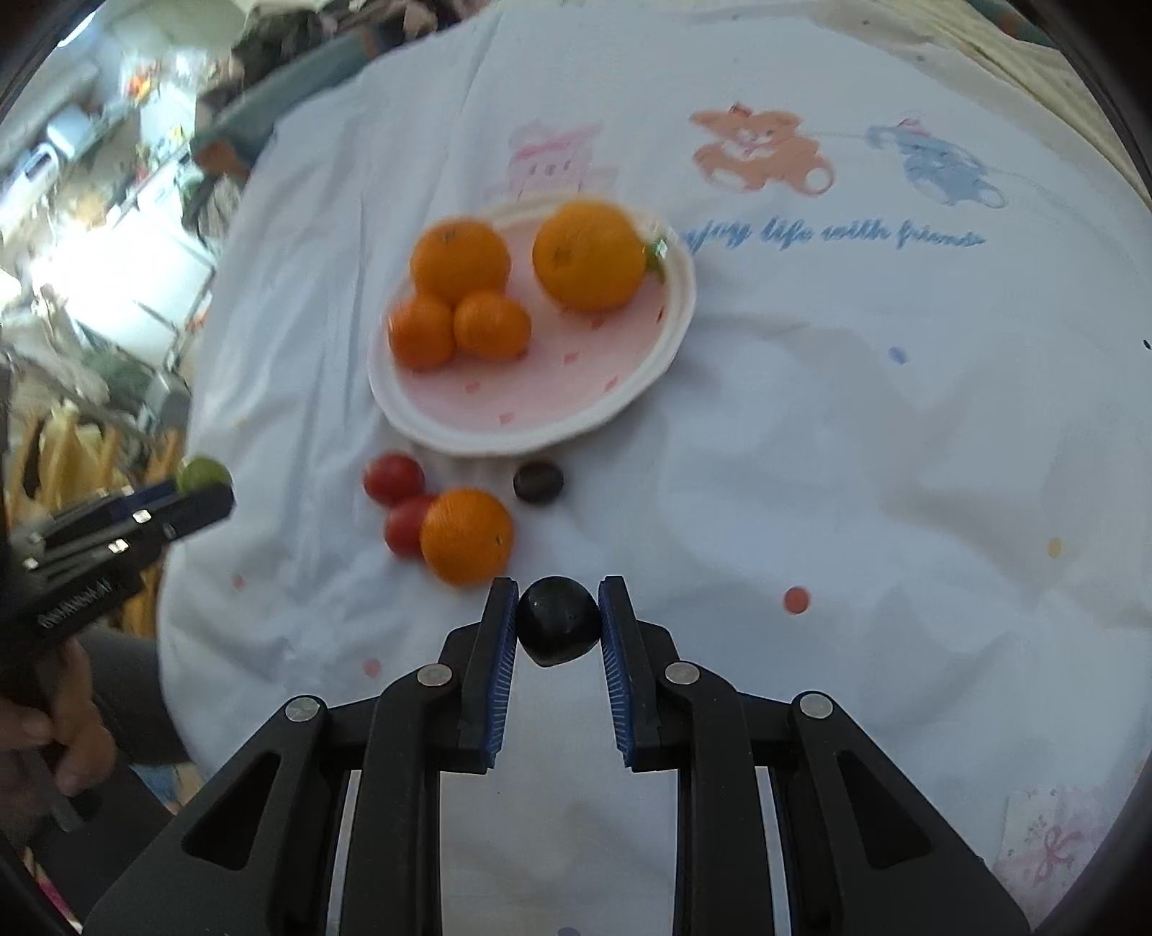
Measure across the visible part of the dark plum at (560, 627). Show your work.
Real size ≈ 2.4 cm
Opposite edges: (537, 581), (576, 659)
Size in pixels = √((576 - 537)² + (659 - 581)²) = 87 px
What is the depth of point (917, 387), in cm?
15.7
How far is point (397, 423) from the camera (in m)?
0.225
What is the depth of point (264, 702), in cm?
20.0
